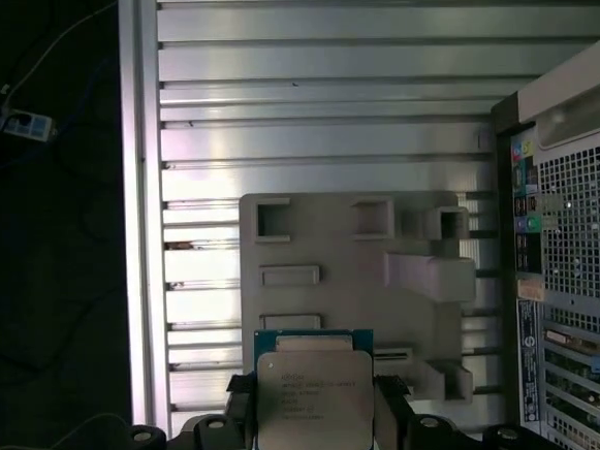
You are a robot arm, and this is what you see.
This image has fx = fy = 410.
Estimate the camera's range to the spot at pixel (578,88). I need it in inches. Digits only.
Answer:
11.6
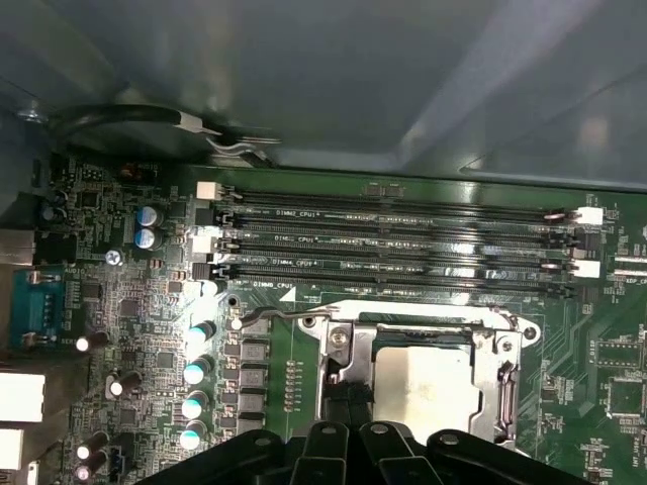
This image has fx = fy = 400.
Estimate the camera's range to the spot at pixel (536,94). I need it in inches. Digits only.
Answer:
3.4
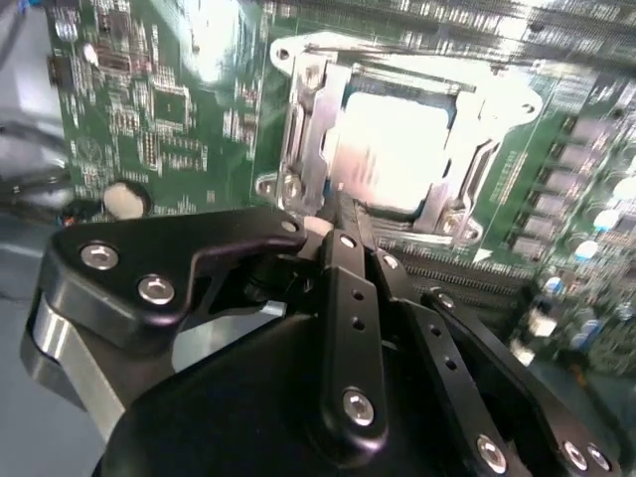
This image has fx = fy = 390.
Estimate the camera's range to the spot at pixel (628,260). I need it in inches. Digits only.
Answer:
6.8
